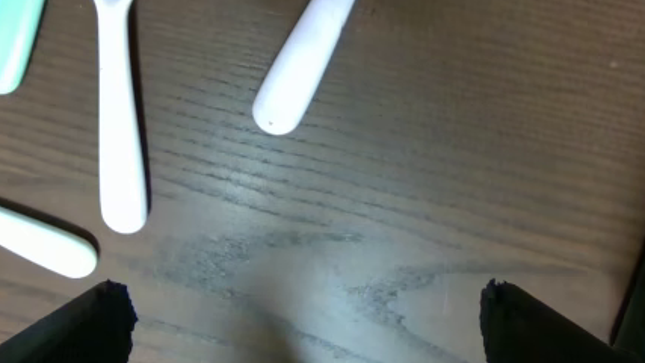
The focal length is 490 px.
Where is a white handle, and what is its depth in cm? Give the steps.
Pixel: (121, 150)
Endpoints: (105, 9), (126, 231)
Apparent size = √((126 - 105)² + (231 - 9)²) = 223 px
Actual size ≈ 10.3 cm
Distance from the camera = focal length × actual size / apparent size = 490 × 10.3 / 223 = 22.6 cm
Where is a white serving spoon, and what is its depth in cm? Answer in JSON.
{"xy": [289, 71], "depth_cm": 20.9}
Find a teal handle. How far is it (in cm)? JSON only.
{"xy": [6, 37], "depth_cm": 20.6}
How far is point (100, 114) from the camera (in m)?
0.218
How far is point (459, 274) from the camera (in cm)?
24.1
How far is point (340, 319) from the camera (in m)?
0.251
